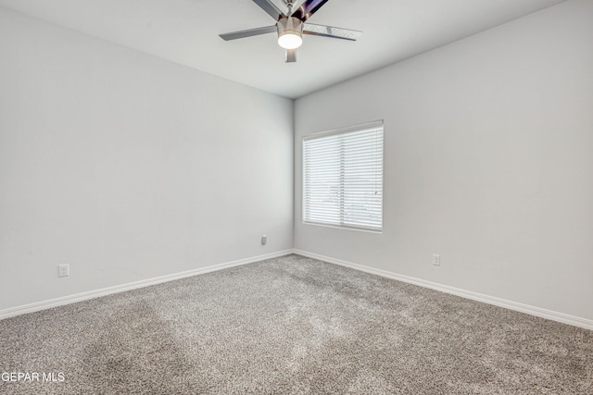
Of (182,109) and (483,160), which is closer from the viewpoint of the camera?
(483,160)

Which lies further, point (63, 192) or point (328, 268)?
point (328, 268)

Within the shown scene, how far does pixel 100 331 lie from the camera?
7.02ft

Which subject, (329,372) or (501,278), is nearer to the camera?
(329,372)

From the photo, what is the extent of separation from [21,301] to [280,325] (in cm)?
234

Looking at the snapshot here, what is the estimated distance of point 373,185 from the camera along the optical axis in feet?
12.1

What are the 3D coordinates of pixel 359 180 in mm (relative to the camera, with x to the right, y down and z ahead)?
(884, -236, 3859)

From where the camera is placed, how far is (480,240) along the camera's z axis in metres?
2.74

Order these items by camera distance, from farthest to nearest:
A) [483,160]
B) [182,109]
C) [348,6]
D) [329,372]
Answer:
[182,109] → [483,160] → [348,6] → [329,372]

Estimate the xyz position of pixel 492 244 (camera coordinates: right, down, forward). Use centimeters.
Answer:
(191, 46, 266)

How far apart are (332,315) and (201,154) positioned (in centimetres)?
256

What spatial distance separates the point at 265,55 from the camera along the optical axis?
3.12 meters

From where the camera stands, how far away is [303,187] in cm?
466

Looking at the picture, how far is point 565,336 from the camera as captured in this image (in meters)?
2.08

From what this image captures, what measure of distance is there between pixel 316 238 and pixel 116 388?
3.21m

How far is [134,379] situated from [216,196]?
2456 mm

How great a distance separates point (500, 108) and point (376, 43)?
1.37 meters

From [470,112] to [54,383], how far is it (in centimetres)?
389

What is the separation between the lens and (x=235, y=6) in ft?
7.52

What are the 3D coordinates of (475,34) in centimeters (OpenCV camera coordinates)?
(178, -162, 271)

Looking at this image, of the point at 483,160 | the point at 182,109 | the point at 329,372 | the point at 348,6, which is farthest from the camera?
the point at 182,109

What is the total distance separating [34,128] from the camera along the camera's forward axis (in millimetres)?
2484

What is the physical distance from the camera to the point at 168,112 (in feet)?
10.8
